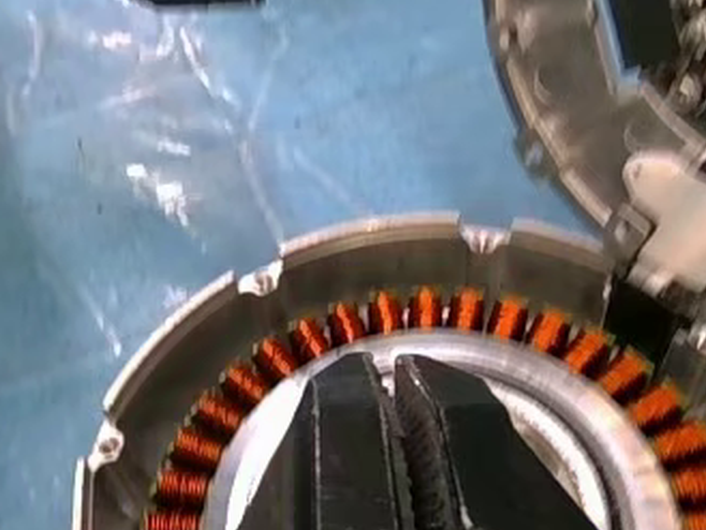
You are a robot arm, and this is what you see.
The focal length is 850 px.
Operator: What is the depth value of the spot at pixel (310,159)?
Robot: 20.2 cm
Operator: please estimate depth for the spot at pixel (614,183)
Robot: 12.2 cm
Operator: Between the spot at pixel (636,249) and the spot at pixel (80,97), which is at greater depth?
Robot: the spot at pixel (80,97)
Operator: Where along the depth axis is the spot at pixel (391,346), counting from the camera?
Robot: 12.7 cm
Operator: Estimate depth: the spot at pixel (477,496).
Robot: 6.8 cm
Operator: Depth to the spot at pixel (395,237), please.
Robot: 13.1 cm
